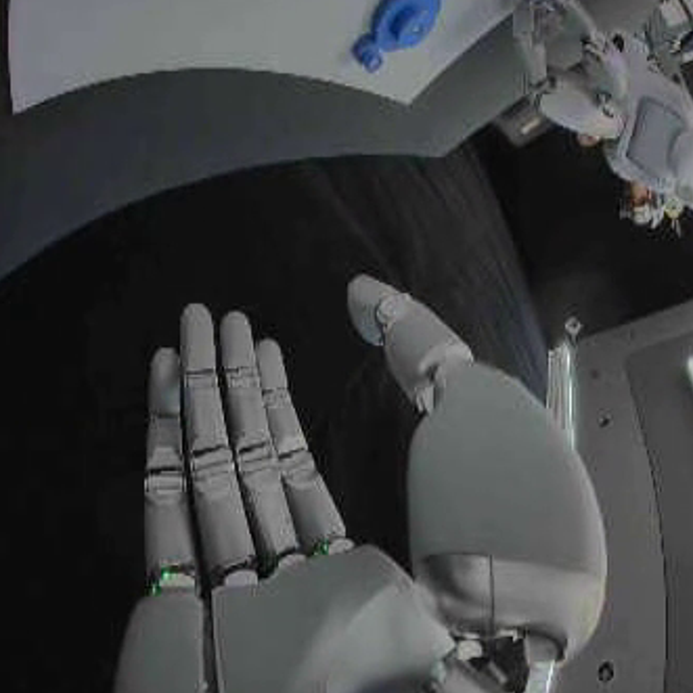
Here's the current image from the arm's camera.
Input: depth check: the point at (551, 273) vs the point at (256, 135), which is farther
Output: point at (551, 273)
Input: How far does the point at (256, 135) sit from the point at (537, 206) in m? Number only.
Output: 2.66
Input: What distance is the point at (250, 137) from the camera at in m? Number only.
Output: 0.22
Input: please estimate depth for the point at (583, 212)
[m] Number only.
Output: 1.82
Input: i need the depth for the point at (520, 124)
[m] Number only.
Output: 1.31
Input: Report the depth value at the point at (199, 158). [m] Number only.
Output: 0.20
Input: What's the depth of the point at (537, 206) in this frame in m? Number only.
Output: 2.06
